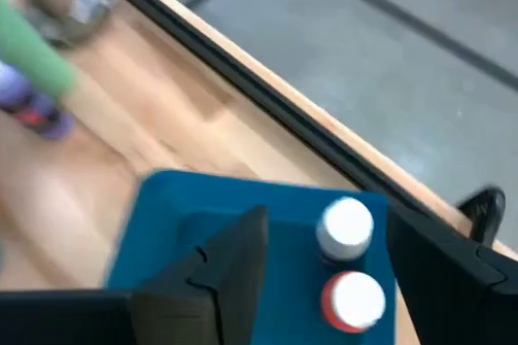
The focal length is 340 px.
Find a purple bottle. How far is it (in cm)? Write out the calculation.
Pixel: (2, 85)
Edge pixels: (6, 111), (27, 80)
Apparent size = √((27 - 6)² + (111 - 80)²) = 37 px
Real size ≈ 3.1 cm
Distance = focal length × real size / apparent size = 340 × 3.1 / 37 = 28.5 cm
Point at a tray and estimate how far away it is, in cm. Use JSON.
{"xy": [187, 203], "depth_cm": 28.8}
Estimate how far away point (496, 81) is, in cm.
139.0
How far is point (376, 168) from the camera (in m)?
0.294
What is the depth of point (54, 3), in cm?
35.8
